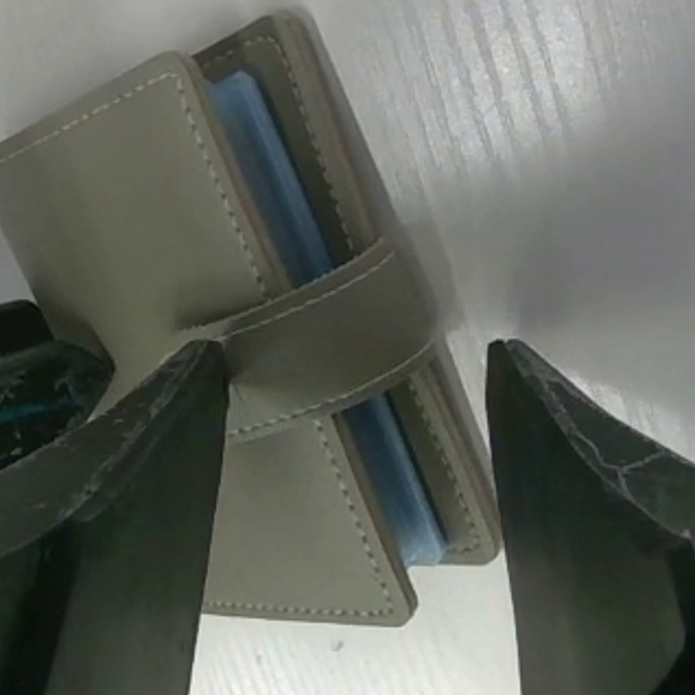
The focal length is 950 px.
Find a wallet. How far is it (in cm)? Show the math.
Position in the image: (184, 193)
Opposite edges: (129, 73), (396, 623)
Size in pixels = sqrt((396 - 129)^2 + (623 - 73)^2) = 611 px
Actual size ≈ 10.5 cm
Depth = focal length * actual size / size in pixels = 950 * 10.5 / 611 = 16.3 cm
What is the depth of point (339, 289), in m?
0.15
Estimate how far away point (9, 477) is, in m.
0.09
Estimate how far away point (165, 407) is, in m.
0.11
